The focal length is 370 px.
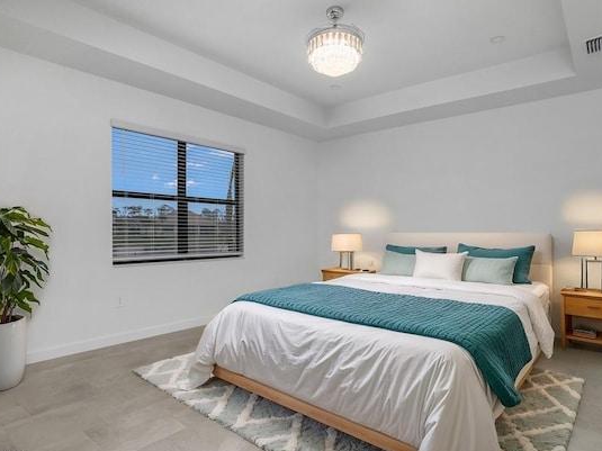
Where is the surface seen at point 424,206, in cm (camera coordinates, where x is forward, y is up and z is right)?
(475, 24, 158)

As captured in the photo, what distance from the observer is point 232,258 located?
15.4 feet

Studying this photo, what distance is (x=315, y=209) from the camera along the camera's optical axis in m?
5.84

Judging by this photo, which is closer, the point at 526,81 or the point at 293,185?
the point at 526,81

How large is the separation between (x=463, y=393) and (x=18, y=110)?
370 cm

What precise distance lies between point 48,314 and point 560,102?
5.26 metres

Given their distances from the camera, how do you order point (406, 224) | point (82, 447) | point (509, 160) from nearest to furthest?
point (82, 447)
point (509, 160)
point (406, 224)

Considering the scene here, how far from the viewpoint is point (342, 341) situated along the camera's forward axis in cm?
199

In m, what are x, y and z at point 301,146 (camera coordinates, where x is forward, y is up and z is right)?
(5.57, 1.17, 0.00)

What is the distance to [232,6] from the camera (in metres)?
2.82

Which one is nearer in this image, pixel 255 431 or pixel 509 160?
pixel 255 431

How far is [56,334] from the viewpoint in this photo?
3.24 metres

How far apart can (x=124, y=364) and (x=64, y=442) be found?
1100 millimetres

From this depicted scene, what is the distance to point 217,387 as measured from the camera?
104 inches

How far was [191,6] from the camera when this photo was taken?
2.83m

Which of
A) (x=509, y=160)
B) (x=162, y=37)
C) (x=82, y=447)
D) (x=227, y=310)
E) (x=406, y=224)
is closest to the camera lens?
(x=82, y=447)

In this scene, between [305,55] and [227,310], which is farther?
[305,55]

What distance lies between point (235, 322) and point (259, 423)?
67cm

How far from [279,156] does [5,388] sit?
3.79 m

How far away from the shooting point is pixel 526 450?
1860 mm

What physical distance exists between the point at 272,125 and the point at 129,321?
292cm

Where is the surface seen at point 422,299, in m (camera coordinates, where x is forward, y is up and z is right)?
(2.67, -0.54, 0.88)

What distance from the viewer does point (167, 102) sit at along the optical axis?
4.00 meters
